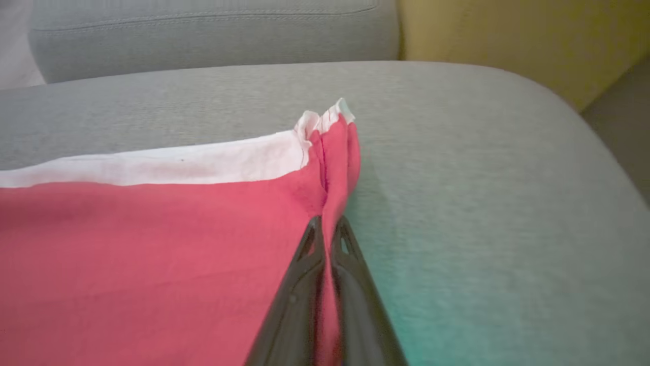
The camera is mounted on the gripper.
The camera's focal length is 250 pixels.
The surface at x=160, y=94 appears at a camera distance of 20.6 cm.
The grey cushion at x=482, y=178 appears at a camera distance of 16.1 cm.
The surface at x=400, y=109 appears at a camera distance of 19.6 cm.
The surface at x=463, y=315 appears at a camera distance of 12.0 cm.
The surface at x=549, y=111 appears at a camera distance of 21.1 cm.
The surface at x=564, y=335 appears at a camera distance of 11.7 cm.
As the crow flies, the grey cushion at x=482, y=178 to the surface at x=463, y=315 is 8.9 cm.
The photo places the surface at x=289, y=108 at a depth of 19.3 cm.
